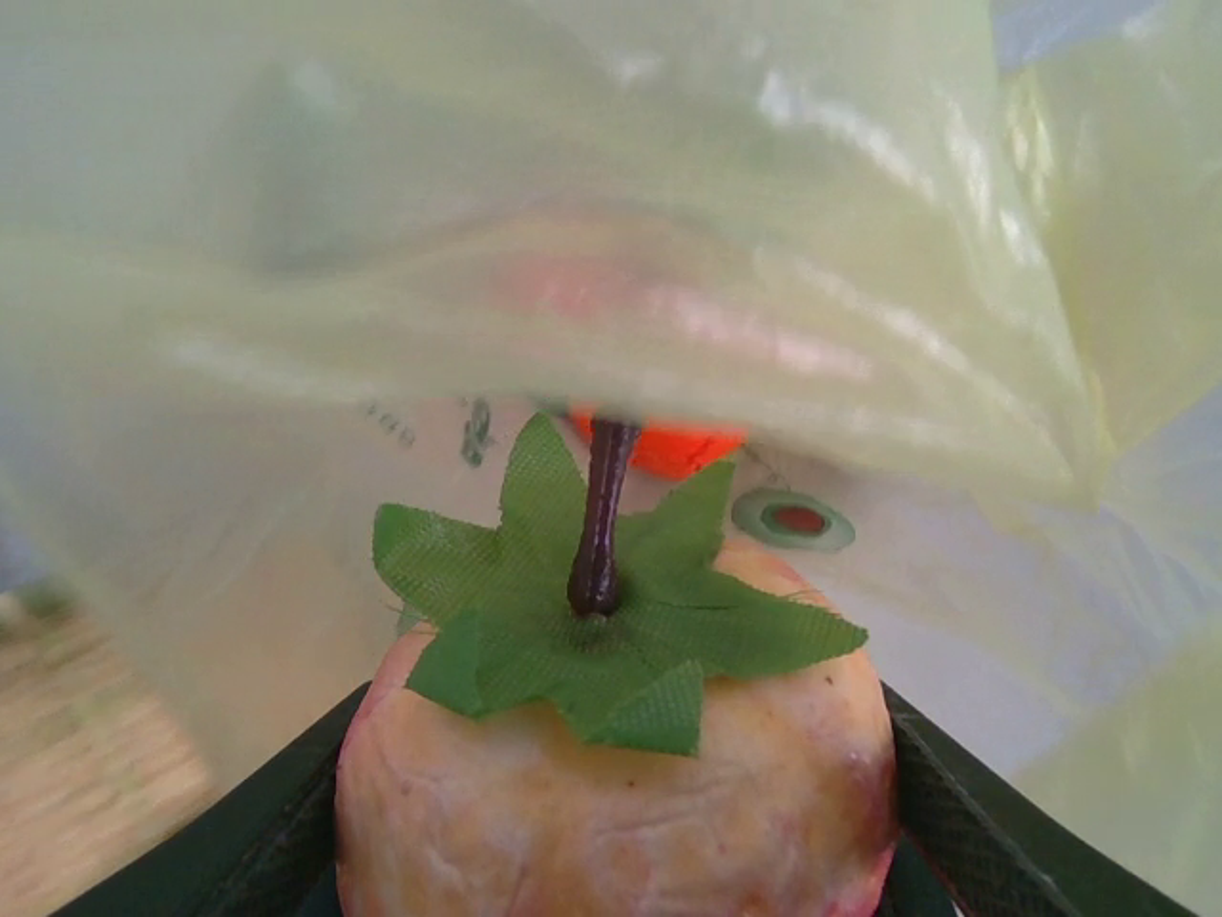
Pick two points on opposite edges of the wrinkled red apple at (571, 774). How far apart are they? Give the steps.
Physical size ≈ 5.1 cm
Edges: (338, 774), (892, 774)
Size in the image = 892 - 338 = 554 px
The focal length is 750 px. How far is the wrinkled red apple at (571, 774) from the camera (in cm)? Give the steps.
Distance = focal length * physical size / size in the image = 750 * 5.1 / 554 = 6.9 cm
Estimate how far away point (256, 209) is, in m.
0.224
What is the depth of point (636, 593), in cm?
8.4
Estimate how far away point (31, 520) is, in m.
0.169
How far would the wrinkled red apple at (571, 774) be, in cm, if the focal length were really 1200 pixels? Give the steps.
Distance = focal length * physical size / size in the image = 1200 * 5.1 / 554 = 11.0 cm
